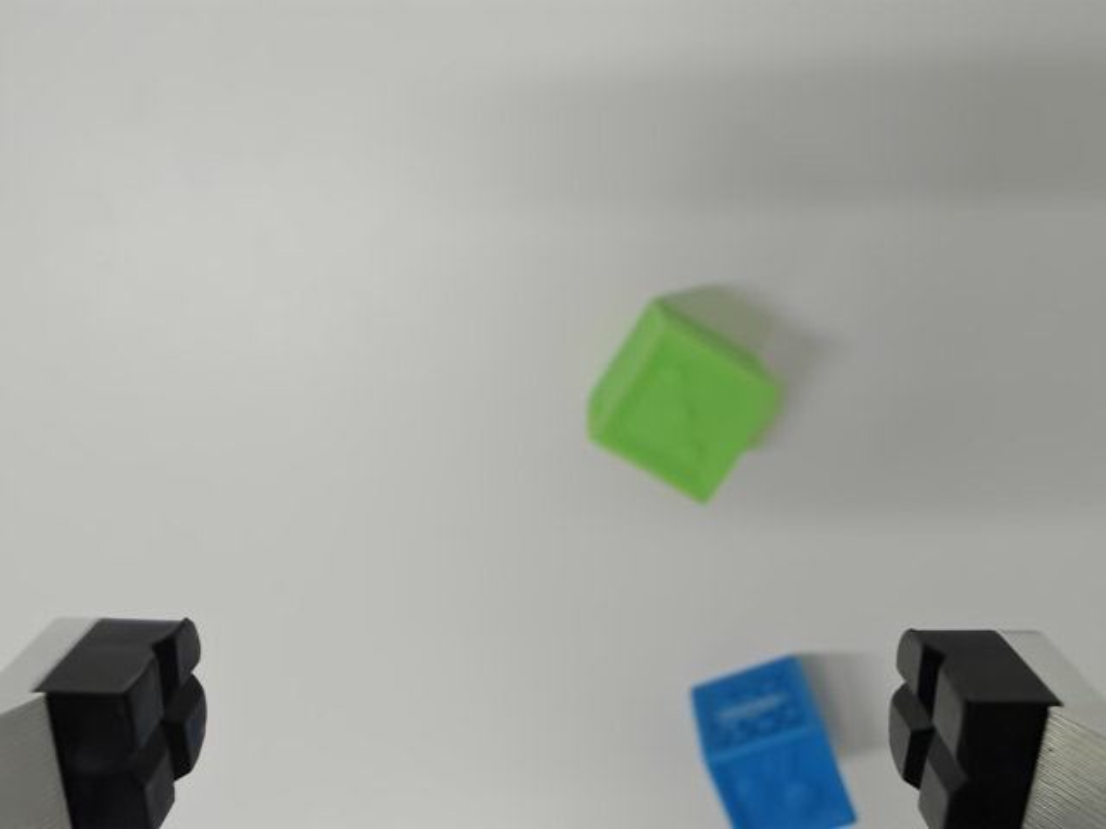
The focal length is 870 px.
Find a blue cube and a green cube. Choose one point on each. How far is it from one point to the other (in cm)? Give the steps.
Blue cube: pixel (762, 733), depth ≈ 38.3 cm
Green cube: pixel (681, 401), depth ≈ 33.3 cm
Difference across the image ≈ 15.0 cm
Depth difference = 38.3 - 33.3 = 5.0 cm
Straight-line distance = sqrt(difference across the image^2 + depth difference^2) = sqrt(15.0^2 + 5.0^2) = 15.8 cm
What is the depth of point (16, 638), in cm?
43.1
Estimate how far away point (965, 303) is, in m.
0.37
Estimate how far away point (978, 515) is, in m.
0.40
